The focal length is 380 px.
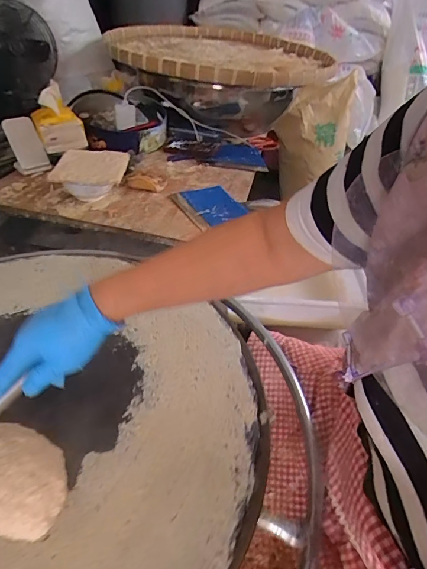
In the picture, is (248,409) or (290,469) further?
(290,469)

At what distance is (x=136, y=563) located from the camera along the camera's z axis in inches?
13.74

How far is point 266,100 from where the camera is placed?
115.0 cm

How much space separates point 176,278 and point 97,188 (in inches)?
19.00

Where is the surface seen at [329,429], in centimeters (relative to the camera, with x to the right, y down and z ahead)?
(16.5, 20.7, 54.2)

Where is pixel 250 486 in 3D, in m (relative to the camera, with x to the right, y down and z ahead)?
(0.040, 0.218, 0.409)

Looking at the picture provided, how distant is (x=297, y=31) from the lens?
1529mm

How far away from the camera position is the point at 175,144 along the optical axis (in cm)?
109.4

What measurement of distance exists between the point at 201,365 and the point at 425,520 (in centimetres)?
31.3

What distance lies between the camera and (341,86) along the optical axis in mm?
1642

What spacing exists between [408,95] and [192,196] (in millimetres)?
1490

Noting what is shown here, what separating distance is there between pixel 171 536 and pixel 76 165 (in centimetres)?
72.2

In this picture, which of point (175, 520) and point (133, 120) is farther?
point (133, 120)

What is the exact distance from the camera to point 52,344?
0.371m

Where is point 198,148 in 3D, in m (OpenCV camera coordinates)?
(-0.043, -0.392, 1.092)

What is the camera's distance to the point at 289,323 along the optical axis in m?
0.931

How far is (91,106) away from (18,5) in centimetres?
31.3

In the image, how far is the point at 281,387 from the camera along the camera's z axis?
0.644 m

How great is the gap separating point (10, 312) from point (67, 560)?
349mm

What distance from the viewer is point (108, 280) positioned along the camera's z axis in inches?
15.64

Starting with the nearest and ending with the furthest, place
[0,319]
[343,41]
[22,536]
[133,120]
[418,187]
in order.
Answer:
[418,187] < [22,536] < [0,319] < [133,120] < [343,41]

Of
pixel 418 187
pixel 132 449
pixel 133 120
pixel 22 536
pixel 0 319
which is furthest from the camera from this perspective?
pixel 133 120

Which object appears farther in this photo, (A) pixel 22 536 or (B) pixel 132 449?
(B) pixel 132 449
